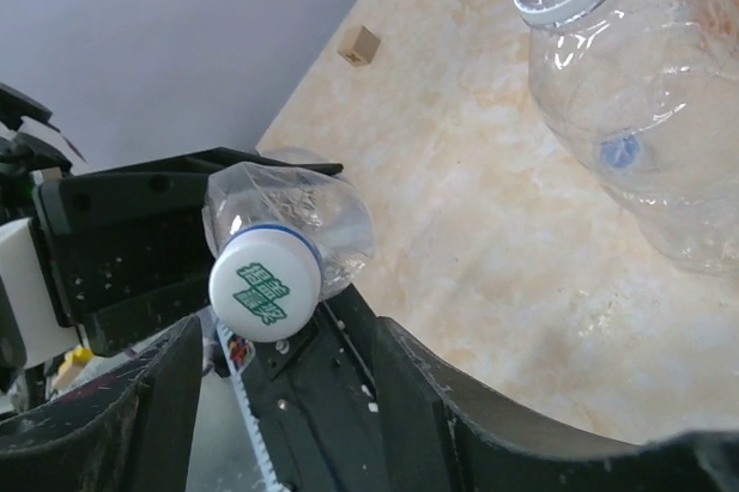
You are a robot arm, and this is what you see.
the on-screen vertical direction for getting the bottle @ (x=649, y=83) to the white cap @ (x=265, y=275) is down
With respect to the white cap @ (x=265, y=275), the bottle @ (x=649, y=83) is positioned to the right in the frame.
